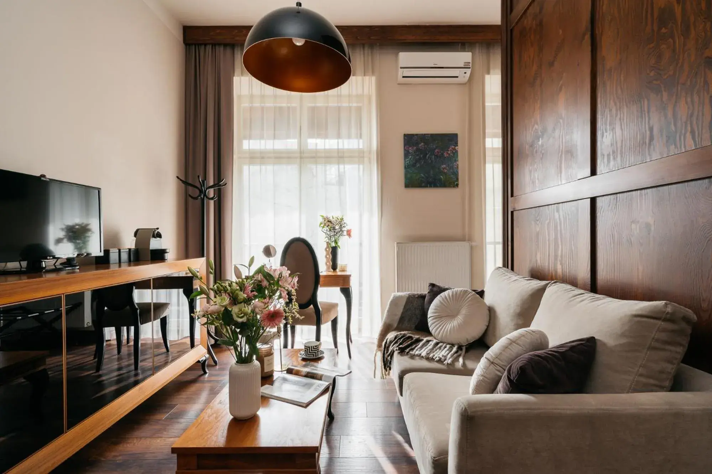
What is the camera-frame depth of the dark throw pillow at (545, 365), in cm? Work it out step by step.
Edge pixels: (495, 393), (594, 338)
Physical size across the view ≈ 33.1 cm
Size in pixels = √((594 − 495)² + (393 − 338)²) = 113 px
Focal length ≈ 390 px
Depth = focal length × physical size ÷ size in pixels = 390 × 33.1 ÷ 113 = 114.2 cm
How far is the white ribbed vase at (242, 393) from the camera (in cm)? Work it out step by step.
Edge pixels: (245, 363), (244, 419)
Physical size across the view ≈ 19.8 cm
Size in pixels = √((245 − 244)² + (419 − 363)²) = 56 px
Depth = focal length × physical size ÷ size in pixels = 390 × 19.8 ÷ 56 = 137.9 cm
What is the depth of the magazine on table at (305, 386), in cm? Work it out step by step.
Edge pixels: (260, 394), (350, 371)
Physical size across the view ≈ 39.9 cm
Size in pixels = √((350 − 260)² + (394 − 371)²) = 93 px
Depth = focal length × physical size ÷ size in pixels = 390 × 39.9 ÷ 93 = 167.3 cm
